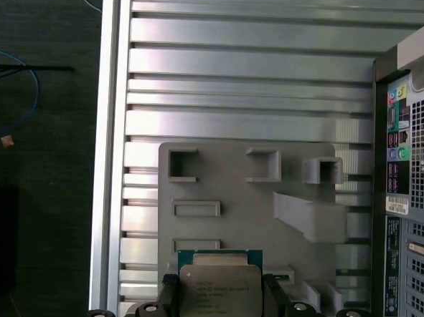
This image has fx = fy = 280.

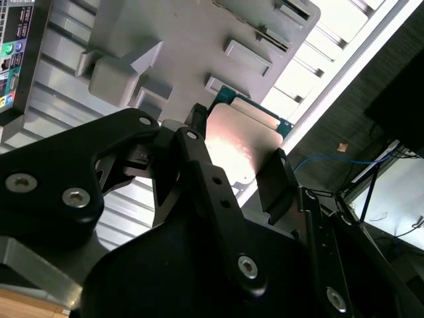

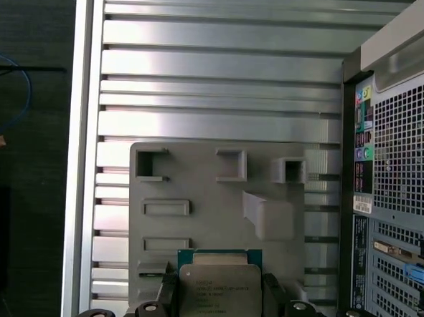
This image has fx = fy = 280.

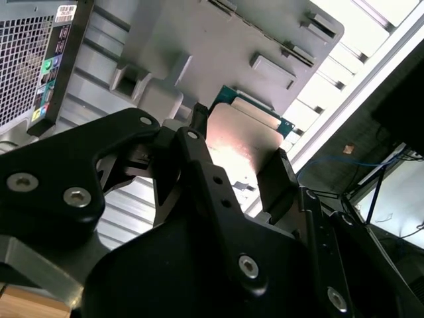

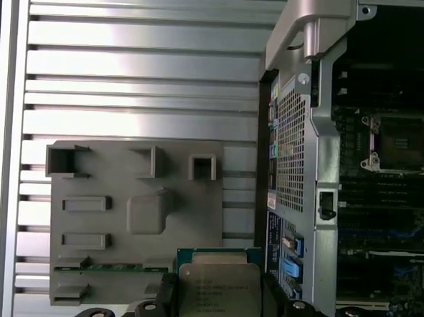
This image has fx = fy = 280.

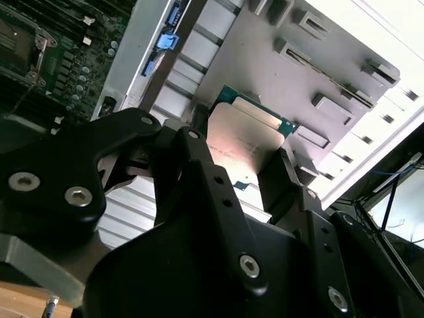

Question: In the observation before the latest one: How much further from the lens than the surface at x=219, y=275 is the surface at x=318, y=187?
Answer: roughly 0.061 metres

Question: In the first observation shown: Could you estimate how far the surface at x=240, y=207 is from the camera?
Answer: roughly 0.345 metres

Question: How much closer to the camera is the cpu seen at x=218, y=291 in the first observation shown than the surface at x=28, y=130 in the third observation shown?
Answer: 1.070 metres

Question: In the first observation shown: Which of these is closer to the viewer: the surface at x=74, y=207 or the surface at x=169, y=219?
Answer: the surface at x=169, y=219

